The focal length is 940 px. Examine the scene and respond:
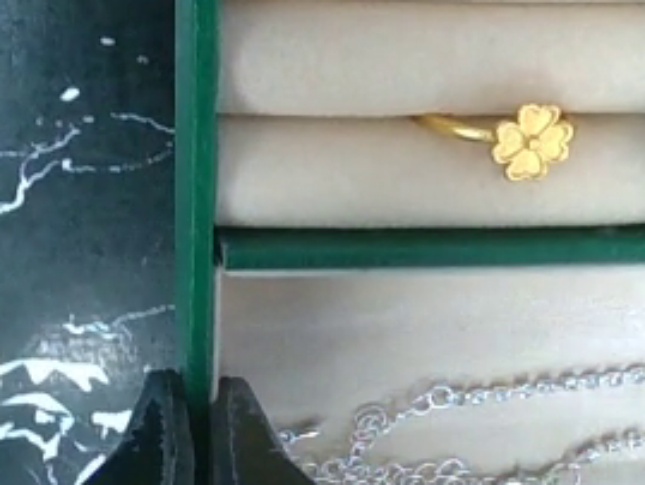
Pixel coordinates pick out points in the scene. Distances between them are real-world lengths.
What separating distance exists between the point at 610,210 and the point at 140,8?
12.6 cm

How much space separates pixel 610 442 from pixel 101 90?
13.5cm

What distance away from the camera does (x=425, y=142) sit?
0.407 ft

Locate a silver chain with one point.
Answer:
[636, 404]

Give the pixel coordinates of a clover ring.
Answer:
[528,140]

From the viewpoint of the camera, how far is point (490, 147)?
12.5cm

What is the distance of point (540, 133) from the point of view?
0.404ft

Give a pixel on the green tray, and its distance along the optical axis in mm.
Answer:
(200, 42), 109 mm

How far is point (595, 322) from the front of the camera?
0.518 feet

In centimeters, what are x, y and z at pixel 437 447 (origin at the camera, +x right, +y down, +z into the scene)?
(1.9, 3.5, 16.2)

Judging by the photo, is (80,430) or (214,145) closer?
(214,145)

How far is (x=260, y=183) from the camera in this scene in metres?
0.119

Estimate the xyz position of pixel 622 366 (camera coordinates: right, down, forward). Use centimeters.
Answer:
(5.0, 2.1, 16.3)

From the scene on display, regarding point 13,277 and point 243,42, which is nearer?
point 243,42

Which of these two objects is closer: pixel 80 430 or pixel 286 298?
pixel 286 298

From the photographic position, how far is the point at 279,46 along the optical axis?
11.4cm

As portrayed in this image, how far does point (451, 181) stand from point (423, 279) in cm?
2.7

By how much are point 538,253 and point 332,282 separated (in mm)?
31

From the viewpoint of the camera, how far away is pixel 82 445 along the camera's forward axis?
0.258m

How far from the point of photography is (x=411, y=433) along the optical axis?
0.160 m
